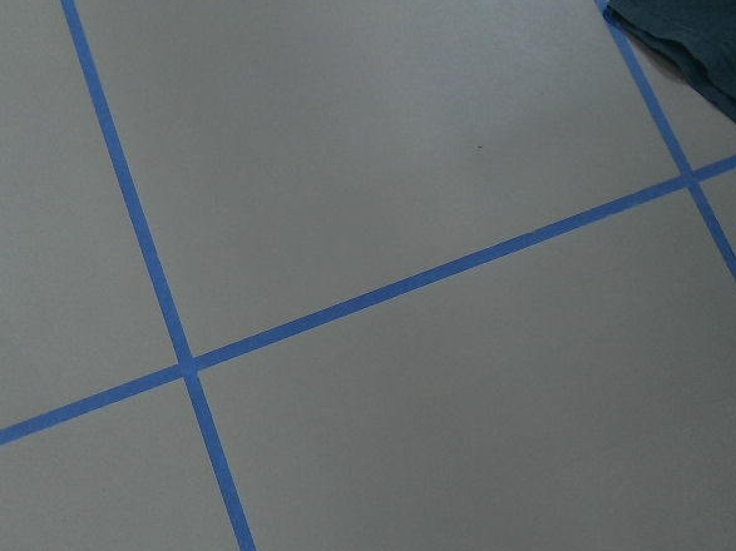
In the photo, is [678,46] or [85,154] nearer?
[85,154]

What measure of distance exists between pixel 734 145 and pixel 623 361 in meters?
0.199

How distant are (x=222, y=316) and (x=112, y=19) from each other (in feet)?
0.826

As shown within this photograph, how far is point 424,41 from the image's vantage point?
467 millimetres

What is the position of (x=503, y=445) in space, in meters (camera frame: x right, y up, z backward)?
(0.095, -0.120, -0.409)

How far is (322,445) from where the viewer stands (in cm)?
40.2

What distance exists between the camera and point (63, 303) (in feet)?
1.348

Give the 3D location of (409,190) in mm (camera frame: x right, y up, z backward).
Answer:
(31, 64, -442)

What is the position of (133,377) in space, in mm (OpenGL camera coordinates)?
(-164, -72, -404)

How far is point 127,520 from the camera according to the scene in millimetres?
386

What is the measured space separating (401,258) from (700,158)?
0.821 ft

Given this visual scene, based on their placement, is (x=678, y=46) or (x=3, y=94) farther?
(x=678, y=46)

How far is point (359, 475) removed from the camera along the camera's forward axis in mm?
400

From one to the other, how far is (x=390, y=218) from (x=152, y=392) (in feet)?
0.693

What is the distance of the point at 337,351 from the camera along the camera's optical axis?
0.415 m

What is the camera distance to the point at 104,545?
382 millimetres

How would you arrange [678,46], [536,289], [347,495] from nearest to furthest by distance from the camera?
[347,495] → [536,289] → [678,46]

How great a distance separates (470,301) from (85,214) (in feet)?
0.948

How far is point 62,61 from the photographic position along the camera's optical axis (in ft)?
1.464

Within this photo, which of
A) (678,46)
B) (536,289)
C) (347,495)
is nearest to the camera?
(347,495)

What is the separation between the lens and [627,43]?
47.7 cm

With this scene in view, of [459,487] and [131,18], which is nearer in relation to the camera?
[459,487]

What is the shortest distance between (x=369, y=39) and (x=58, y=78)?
24.1cm
